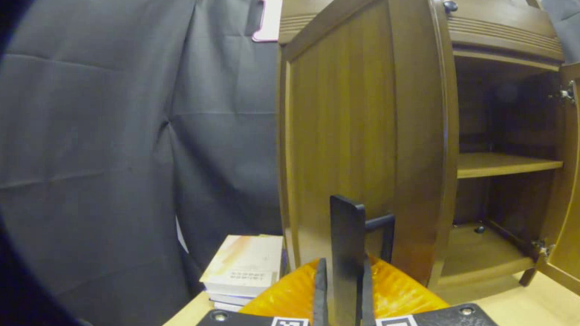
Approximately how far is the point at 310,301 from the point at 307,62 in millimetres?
158

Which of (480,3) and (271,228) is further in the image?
(271,228)

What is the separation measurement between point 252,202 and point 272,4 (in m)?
0.47

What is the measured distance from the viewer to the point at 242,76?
1.398ft

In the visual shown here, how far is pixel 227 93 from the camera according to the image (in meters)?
0.42

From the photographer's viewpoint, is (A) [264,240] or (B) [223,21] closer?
(A) [264,240]

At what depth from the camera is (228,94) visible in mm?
425

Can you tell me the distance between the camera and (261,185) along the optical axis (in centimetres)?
43.4

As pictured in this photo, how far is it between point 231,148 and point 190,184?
114 millimetres

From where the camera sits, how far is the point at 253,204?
43.9 cm

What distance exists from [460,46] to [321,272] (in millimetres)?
191

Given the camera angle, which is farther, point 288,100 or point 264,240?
point 264,240

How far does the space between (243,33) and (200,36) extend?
103mm

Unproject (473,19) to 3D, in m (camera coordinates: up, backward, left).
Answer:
(0.121, -0.104, -0.130)

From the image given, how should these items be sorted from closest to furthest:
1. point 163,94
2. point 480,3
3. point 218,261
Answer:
point 480,3 < point 218,261 < point 163,94

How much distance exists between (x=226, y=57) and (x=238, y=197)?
0.31 metres

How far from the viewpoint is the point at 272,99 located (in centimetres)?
42.7

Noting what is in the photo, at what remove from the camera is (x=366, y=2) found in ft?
0.31

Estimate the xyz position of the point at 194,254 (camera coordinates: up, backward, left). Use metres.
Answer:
(-0.218, -0.443, 0.210)

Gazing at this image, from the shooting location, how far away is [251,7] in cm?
42.4

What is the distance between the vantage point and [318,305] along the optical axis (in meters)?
0.08

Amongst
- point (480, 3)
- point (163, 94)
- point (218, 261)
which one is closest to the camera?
point (480, 3)

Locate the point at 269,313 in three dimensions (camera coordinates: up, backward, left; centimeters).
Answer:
(-6.8, -7.8, 1.2)
